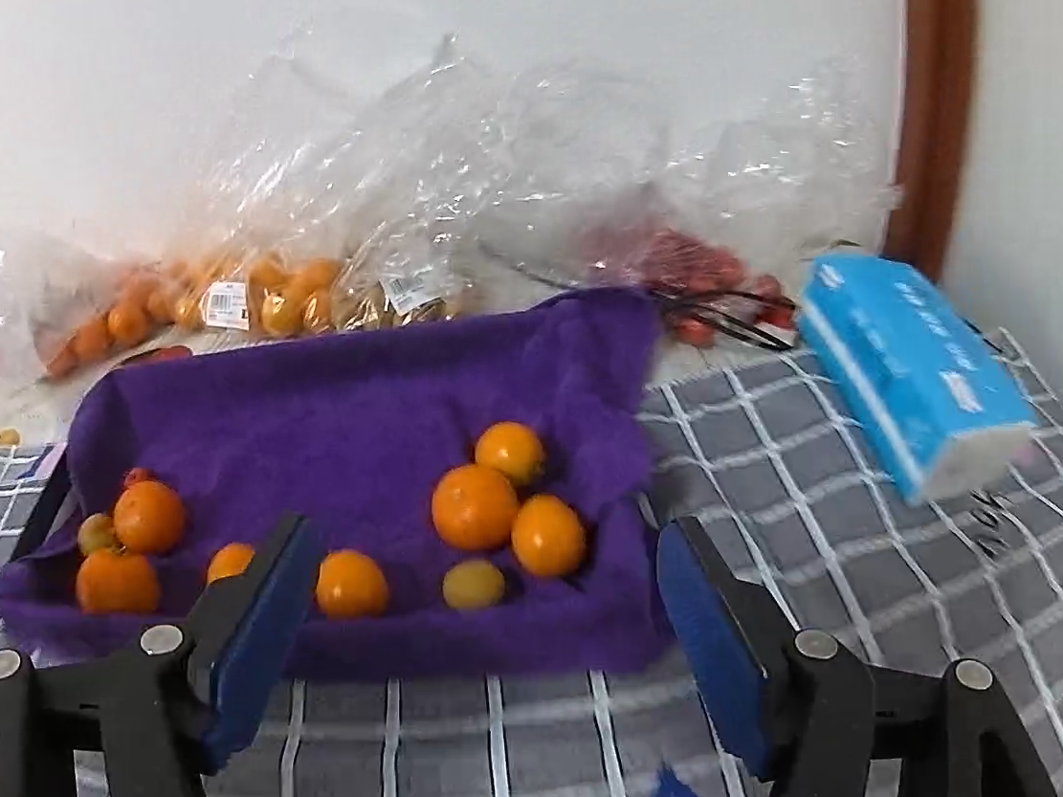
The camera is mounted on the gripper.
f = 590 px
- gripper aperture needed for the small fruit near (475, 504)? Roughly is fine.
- 4 cm
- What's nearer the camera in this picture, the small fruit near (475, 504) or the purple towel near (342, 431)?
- the small fruit
